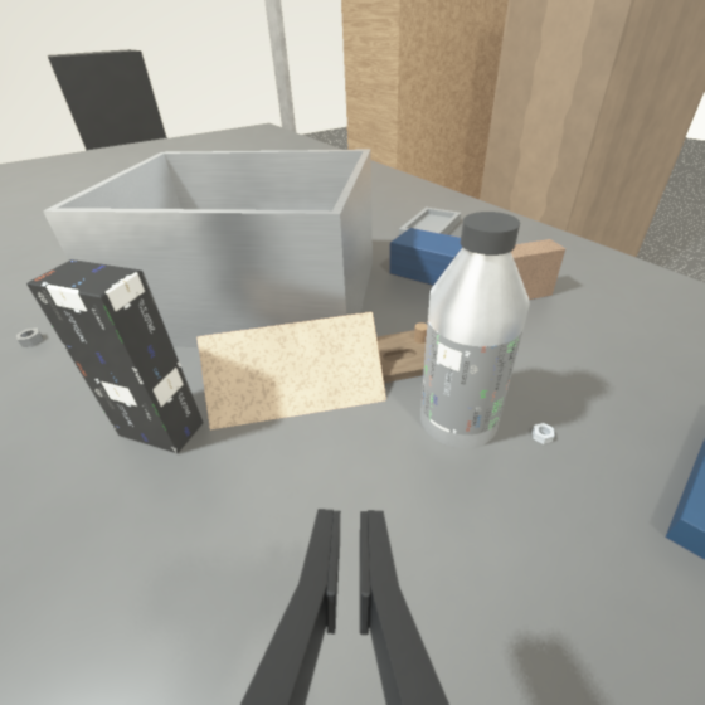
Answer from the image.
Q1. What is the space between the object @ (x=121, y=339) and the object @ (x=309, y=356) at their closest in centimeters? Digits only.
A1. 0.5

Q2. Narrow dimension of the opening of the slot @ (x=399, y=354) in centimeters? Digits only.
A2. 1.3

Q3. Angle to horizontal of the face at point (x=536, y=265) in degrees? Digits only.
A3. 90

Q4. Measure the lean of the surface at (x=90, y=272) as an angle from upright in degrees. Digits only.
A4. 90

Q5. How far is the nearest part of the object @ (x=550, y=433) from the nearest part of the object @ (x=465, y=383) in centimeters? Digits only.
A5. 2.5

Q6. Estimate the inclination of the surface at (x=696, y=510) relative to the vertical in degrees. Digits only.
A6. 90

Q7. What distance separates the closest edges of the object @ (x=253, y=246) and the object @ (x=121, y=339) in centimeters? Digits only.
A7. 8.3

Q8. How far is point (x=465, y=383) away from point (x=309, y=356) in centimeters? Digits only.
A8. 13.2

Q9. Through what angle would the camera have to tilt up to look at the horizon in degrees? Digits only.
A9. 39

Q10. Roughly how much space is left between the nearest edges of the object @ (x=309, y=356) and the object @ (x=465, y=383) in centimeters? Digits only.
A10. 3.0

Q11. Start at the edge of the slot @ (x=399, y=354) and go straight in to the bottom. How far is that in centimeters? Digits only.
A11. 0.5

